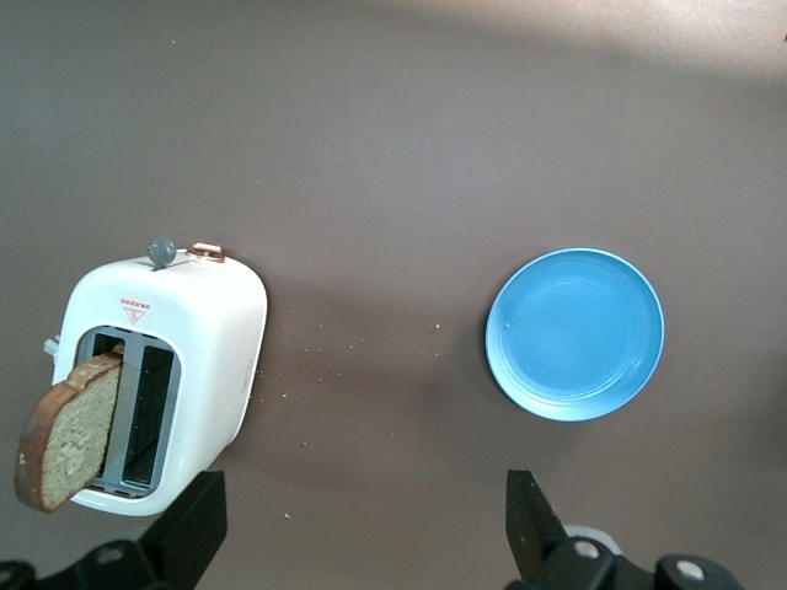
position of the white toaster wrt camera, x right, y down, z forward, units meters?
(-0.173, 0.047, 0.388)
